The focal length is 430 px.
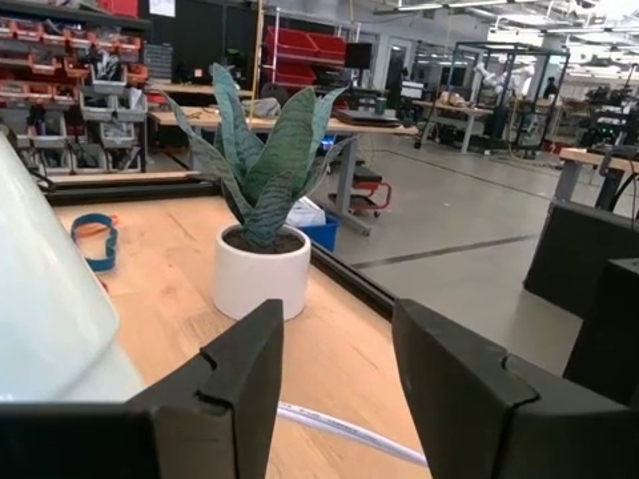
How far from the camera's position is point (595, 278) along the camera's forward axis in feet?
7.857

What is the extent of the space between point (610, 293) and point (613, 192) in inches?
53.10

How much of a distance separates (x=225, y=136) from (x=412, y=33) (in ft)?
18.777

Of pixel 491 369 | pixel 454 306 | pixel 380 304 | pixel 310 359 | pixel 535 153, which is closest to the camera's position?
pixel 491 369

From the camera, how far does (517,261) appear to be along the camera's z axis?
3.085 meters

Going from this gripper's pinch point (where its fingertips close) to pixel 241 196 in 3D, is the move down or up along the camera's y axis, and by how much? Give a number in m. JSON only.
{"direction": "up", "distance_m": 0.059}

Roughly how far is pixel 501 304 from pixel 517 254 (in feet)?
3.011

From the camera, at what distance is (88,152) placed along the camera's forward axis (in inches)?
83.71

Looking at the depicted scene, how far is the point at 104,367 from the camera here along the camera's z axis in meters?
0.163

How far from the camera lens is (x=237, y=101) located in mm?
399

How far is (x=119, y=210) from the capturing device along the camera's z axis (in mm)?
647

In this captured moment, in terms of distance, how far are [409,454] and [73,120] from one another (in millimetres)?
2297

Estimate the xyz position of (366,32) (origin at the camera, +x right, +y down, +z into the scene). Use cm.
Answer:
(57.1, -253.6, 528.3)

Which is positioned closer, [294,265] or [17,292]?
[17,292]

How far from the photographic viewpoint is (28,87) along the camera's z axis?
187.9 cm

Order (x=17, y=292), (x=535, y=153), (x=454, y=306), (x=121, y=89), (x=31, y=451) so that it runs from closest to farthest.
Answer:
(x=31, y=451) → (x=17, y=292) → (x=121, y=89) → (x=454, y=306) → (x=535, y=153)

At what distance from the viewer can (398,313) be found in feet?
0.332

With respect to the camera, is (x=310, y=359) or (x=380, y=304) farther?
(x=380, y=304)

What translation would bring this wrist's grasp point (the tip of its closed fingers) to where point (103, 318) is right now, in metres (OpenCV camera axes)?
(-0.090, 0.013, 0.056)

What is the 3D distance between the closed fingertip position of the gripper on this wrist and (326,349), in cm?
29.1

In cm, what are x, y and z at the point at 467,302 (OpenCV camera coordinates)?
(81.7, 35.0, 242.0)

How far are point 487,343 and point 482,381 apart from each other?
0.050 feet

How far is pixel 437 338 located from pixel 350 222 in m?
3.217

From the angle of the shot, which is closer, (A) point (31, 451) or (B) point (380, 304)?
(A) point (31, 451)

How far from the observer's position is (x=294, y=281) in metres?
0.414

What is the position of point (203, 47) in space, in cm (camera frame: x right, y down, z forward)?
(-121.2, -199.5, 437.4)

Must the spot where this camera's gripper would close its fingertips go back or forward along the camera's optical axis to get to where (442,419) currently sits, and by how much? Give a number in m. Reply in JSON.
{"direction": "back", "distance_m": 0.030}
